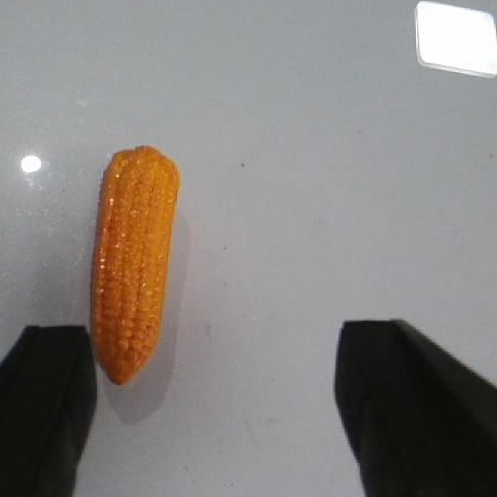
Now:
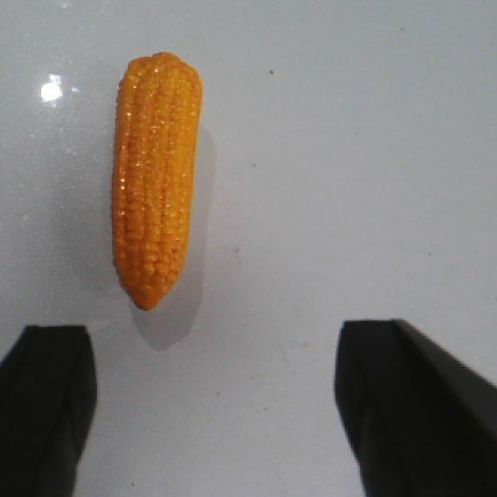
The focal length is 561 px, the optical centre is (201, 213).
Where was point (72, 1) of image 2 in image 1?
[62, 96]
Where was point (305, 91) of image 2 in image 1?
[271, 182]
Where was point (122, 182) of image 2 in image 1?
[102, 261]
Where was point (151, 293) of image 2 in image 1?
[124, 367]
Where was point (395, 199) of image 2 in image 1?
[353, 282]
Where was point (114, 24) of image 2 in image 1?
[100, 117]
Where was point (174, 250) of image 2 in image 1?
[148, 327]
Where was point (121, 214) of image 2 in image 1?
[100, 291]
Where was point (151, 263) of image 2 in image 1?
[126, 338]
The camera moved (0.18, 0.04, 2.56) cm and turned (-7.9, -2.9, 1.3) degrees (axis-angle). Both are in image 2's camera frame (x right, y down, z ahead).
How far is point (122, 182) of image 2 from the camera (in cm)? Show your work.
Match in image 1: (102, 261)
Lens distortion: small
Without the rotation = (102, 261) rotated by (7.9, 2.9, -1.3) degrees = (132, 185)
Disparity in x = 132 − 122 = 10 px
Pixels from centre = 132 − 201 = -69 px
Depth = (focal length × move right − pixels from centre × move ahead) / disparity = (561 × 0.18 − (-69) × 2.56) / 10 = (100.98 − (-176.64)) / 10 = 277.62 / 10 = 27.8 cm
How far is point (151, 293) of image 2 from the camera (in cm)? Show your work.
Match in image 1: (124, 367)
Lens distortion: small
Without the rotation = (124, 367) rotated by (7.9, 2.9, -1.3) degrees = (157, 287)
Disparity in x = 157 − 151 = 6 px, too small to triangulate
Estimated depth ≈ 27.7 cm
